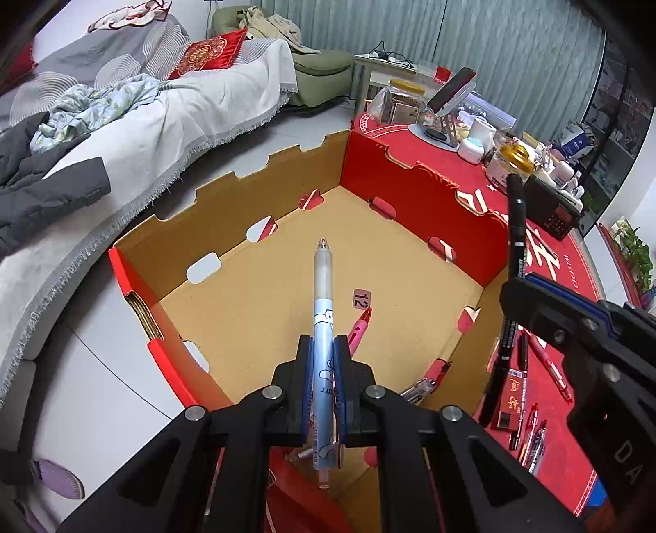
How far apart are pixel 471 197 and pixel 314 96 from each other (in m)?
1.538

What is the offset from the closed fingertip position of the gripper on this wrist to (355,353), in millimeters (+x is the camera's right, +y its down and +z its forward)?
(29, 28, 75)

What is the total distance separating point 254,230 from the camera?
0.260 metres

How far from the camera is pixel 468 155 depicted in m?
0.459

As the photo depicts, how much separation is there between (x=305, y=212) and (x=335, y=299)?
12.3 cm

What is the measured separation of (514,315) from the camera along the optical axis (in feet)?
0.274

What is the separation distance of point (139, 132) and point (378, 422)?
87.1 centimetres

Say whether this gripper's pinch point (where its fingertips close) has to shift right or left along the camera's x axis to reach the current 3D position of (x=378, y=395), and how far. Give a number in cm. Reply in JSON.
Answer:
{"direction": "right", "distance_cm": 1.9}

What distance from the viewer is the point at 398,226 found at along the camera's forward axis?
0.988ft

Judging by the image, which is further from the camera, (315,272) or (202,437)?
(315,272)

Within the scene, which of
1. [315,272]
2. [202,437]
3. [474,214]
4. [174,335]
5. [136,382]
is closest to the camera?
[202,437]

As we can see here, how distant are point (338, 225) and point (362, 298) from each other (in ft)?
0.324

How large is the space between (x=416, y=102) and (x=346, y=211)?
0.536 m

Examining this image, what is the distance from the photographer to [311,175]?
10.83 inches

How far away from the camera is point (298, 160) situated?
0.800 feet

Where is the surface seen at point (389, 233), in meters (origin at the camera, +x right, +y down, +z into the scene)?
(0.082, -0.055, 0.292)

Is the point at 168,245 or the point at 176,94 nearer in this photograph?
the point at 168,245

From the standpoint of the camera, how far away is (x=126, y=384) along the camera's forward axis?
20.12 inches

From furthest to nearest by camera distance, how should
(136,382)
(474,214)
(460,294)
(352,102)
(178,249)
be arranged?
(352,102) > (136,382) > (460,294) > (474,214) > (178,249)

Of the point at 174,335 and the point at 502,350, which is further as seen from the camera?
the point at 174,335

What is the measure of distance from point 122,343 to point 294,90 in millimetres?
1502

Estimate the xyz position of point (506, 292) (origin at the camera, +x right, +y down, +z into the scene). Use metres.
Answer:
(0.081, 0.005, 0.088)

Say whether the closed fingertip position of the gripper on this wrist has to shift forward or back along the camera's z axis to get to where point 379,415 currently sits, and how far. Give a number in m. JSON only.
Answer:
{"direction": "back", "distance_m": 0.060}

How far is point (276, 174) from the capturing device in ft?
0.768

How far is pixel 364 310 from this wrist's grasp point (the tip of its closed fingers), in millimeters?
108

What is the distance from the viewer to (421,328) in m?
0.225

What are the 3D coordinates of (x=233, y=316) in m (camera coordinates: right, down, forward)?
(-0.079, 0.033, 0.216)
